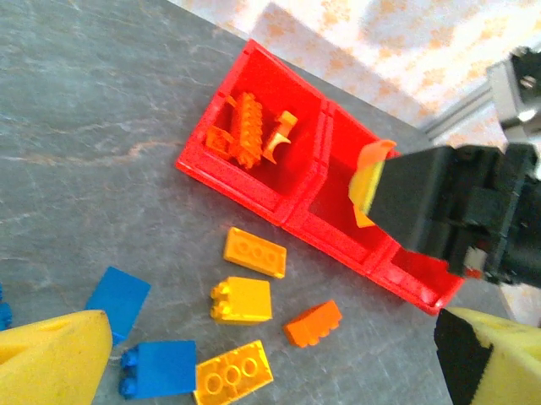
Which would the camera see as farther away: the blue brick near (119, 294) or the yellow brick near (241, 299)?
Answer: The yellow brick
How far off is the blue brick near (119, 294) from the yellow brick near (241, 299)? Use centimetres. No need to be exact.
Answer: 9 cm
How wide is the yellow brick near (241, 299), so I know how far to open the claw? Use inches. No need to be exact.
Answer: 2 in
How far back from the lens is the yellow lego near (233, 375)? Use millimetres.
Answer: 249 mm
